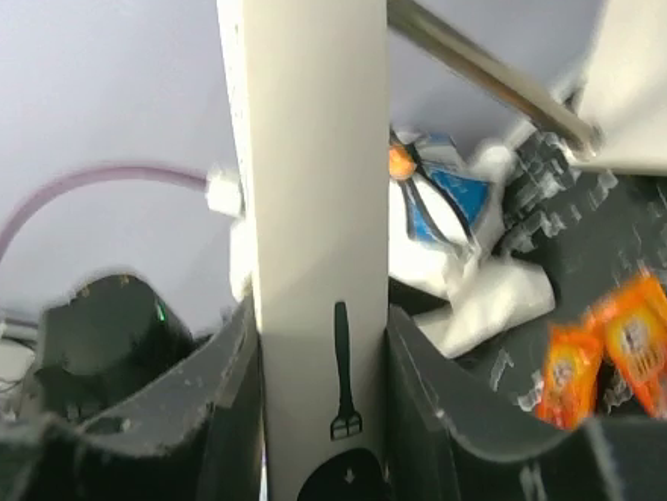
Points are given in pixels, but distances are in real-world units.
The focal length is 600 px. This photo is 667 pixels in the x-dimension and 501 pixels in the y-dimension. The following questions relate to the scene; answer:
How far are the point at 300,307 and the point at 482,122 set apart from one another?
617 millimetres

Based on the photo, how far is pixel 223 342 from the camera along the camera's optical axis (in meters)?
0.106

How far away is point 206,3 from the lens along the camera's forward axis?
517 millimetres

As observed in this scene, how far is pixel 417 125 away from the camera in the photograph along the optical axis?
0.672 m

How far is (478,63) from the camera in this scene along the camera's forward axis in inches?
15.91

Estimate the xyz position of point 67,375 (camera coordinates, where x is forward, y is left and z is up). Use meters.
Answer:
(0.288, 0.129, -0.060)

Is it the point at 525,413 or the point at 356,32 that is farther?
the point at 356,32

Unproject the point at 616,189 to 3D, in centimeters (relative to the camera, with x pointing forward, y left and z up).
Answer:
(54.1, -26.0, 5.7)

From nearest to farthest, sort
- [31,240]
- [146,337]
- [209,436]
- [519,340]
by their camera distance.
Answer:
1. [209,436]
2. [146,337]
3. [519,340]
4. [31,240]

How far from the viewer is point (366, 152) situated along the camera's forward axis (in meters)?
0.116

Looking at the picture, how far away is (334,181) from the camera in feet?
0.380

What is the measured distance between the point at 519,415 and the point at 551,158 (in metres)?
0.580

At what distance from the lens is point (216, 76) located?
1.876 ft

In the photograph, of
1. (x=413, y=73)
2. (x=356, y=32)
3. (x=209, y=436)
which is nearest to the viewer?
(x=209, y=436)

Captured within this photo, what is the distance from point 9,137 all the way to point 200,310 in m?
0.345

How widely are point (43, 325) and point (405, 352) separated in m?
0.255

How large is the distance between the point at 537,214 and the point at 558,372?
169 millimetres

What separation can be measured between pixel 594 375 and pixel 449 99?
329 millimetres

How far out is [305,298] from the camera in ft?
0.399

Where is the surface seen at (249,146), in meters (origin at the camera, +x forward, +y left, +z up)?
(0.111, 0.016, 0.019)

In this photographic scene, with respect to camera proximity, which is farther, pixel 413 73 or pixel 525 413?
pixel 413 73

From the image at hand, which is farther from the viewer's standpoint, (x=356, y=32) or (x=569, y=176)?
(x=569, y=176)

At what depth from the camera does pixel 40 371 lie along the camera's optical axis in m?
0.289
